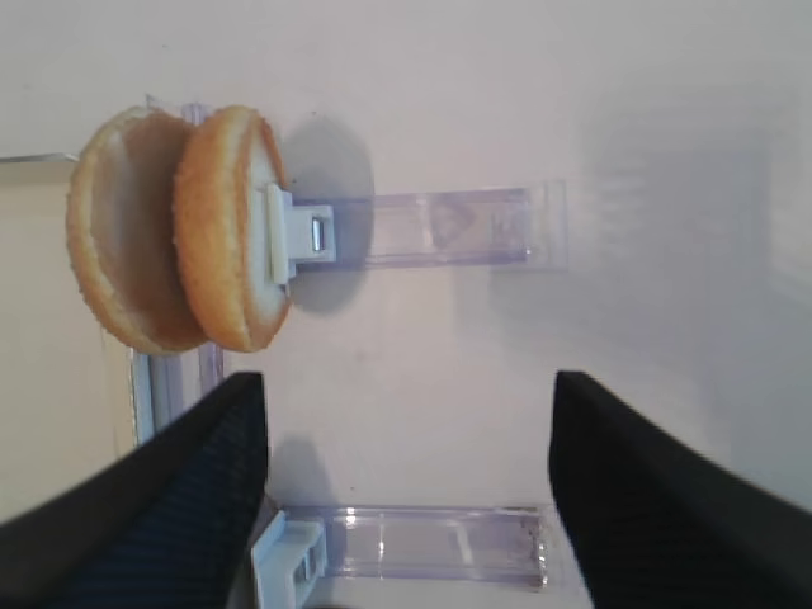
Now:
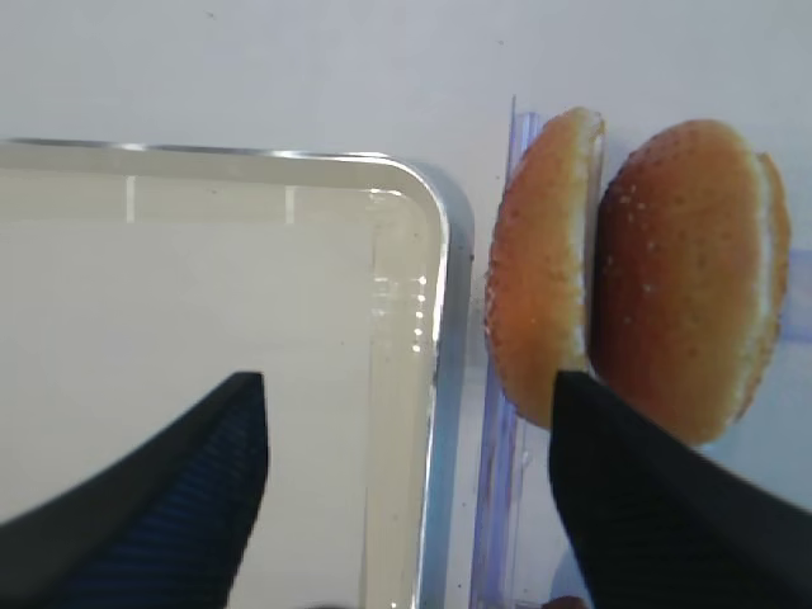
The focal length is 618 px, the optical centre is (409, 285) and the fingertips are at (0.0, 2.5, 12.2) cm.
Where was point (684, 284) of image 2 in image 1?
[183, 235]
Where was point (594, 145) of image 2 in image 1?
[110, 139]
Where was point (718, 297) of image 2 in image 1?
[199, 241]
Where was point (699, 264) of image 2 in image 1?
[186, 219]
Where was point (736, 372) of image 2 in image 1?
[225, 293]
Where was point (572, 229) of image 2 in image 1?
[83, 203]
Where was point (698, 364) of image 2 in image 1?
[201, 291]
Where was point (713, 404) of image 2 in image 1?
[221, 318]
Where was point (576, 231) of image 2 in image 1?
[85, 204]
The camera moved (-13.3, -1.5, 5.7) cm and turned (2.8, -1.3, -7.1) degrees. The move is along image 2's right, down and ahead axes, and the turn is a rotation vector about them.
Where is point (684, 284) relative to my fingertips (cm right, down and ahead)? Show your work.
Match in image 1: (183, 235)
Lens distortion: small
Corrected for the turn = (183, 235) rotated by (-2.8, 1.3, 7.1) degrees = (205, 239)
Parallax in x = 205 - 684 = -479 px
Pixels from centre = 205 - 409 = -204 px
Depth = (focal length × move right - pixels from centre × move ahead) / parallax = (618 × (-13.3) - (-204) × 5.7) / (-479) = (-8219.4 - (-1162.8)) / (-479) = -7056.6 / (-479) = 14.7 cm
Right of the camera = (x - centre x) × depth / focal length = (684 - 409) × 14.7 / 618 = 6.5 cm
Down from the camera = (y - centre y) × depth / focal length = (284 - 285) × 14.7 / 618 = 0.0 cm
From the fingertips = (right, down, depth) - fingertips = (6.5, 0.0, 14.7) - (0.0, 2.5, 12.2) = (6.5, -2.5, 2.5) cm
Is that point where the fingertips would close? no
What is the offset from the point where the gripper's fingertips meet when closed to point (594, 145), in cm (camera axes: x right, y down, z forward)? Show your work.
Match in image 1: (110, 139)
Lens distortion: small
Corrected for the turn = (110, 139) rotated by (-2.8, 1.3, 7.1) degrees = (148, 138)
Parallax in x = 148 - 594 = -446 px
Pixels from centre = 148 - 409 = -261 px
Depth = (focal length × move right - pixels from centre × move ahead) / parallax = (618 × (-13.3) - (-261) × 5.7) / (-446) = (-8219.4 - (-1487.7)) / (-446) = -6731.7 / (-446) = 15.1 cm
Right of the camera = (x - centre x) × depth / focal length = (594 - 409) × 15.1 / 618 = 4.5 cm
Down from the camera = (y - centre y) × depth / focal length = (145 - 285) × 15.1 / 618 = -3.4 cm
From the fingertips = (right, down, depth) - fingertips = (4.5, -3.4, 15.1) - (0.0, 2.5, 12.2) = (4.5, -5.9, 2.9) cm
Is that point where the fingertips would close? no
